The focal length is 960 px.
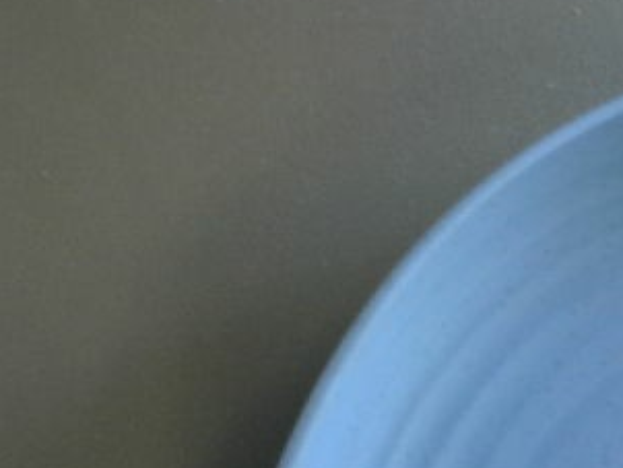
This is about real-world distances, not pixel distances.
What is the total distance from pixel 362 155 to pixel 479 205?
2.4 cm

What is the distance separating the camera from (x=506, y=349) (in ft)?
0.57

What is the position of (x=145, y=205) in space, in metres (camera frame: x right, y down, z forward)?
(-0.030, -0.005, 0.170)

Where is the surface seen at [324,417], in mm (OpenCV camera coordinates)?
(2, 30, 159)

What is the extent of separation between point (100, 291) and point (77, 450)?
0.088ft

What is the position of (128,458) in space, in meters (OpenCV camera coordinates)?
(-0.031, 0.038, 0.164)

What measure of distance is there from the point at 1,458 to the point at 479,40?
11.7 centimetres

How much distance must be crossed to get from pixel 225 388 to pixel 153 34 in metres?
0.07

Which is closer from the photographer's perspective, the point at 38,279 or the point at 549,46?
the point at 38,279

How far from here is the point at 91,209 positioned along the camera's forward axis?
168mm

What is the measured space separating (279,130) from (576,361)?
7.0 centimetres

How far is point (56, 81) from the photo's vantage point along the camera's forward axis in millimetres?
169

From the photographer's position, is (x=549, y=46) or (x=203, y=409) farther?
(x=549, y=46)

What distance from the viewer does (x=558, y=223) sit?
17.8cm

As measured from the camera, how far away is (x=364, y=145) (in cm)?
18.0

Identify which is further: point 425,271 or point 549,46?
point 549,46

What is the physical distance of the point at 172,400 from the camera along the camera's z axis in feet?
0.55

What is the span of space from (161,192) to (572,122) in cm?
8.2

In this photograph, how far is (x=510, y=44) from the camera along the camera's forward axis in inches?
7.45

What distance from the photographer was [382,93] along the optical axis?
182 millimetres

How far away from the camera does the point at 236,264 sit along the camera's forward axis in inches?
6.77
